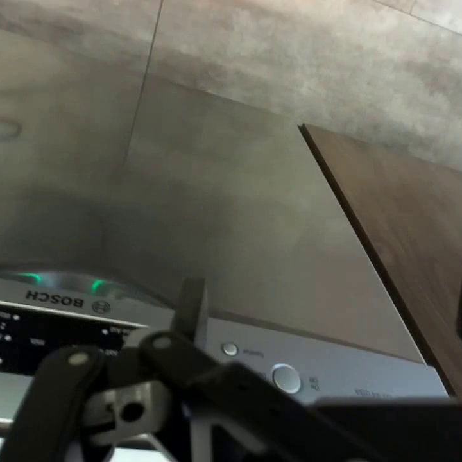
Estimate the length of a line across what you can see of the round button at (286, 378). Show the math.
Actual span ≈ 2.2 cm
Edge pixels: (272, 371), (301, 385)
Span in pixels = √((301 - 272)² + (385 - 371)²) = 32 px
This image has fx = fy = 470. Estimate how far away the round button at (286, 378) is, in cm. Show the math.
Distance = focal length × actual span / span in pixels = 470 × 2.2 / 32 = 32.3 cm
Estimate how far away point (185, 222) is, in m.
0.461
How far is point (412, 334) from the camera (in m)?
0.435
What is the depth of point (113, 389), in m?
0.110
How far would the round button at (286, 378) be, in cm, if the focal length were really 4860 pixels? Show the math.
Distance = focal length × actual span / span in pixels = 4860 × 2.2 / 32 = 334.1 cm
